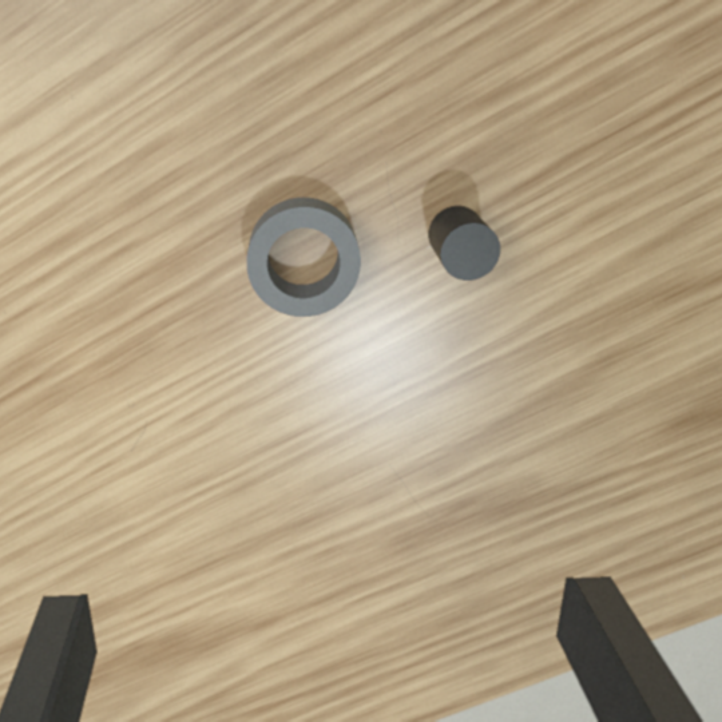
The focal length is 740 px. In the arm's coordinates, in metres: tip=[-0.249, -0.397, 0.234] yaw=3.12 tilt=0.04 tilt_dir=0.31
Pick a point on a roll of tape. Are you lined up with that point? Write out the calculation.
Roll of tape: at (309, 293)
Where the gripper would land: (304, 257)
Gap right in the picture: about 0.001 m
Gap up in the picture: about -0.013 m
Picture right, in the arm's axes = (cos(yaw), sin(yaw)) = (cos(3.12), sin(3.12)) = (-1.000, 0.022)
Picture up, in the arm's axes = (-sin(yaw), cos(yaw)) = (-0.022, -1.000)
Move = gap right * picture right + gap up * picture up = 0.001 * (-1.000, 0.022) + (-0.013) * (-0.022, -1.000) = (-0.001, 0.013) m
Goal = tip + move = (-0.249, -0.397) + (-0.001, 0.013) = (-0.250, -0.384) m
Length of the move = sqrt((-0.001)^2 + 0.013^2) = 0.013 m
Lined up (within 0.02 m)? 0.013 < 0.02, so yes
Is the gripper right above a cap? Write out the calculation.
Cap: at (464, 242)
Where the gripper would land: (304, 257)
Gap right in the picture: about 0.065 m
Gap up in the picture: about 0.014 m
Picture right, in the arm's axes = (cos(yaw), sin(yaw)) = (cos(3.12), sin(3.12)) = (-1.000, 0.022)
Picture up, in the arm's axes = (-sin(yaw), cos(yaw)) = (-0.022, -1.000)
Move = gap right * picture right + gap up * picture up = 0.065 * (-1.000, 0.022) + 0.014 * (-0.022, -1.000) = (-0.065, -0.013) m
Goal = tip + move = (-0.249, -0.397) + (-0.065, -0.013) = (-0.314, -0.410) m
Length of the move = sqrt((-0.065)^2 + (-0.013)^2) = 0.066 m
Lined up (within 0.02 m)? 0.066 >= 0.02, so no
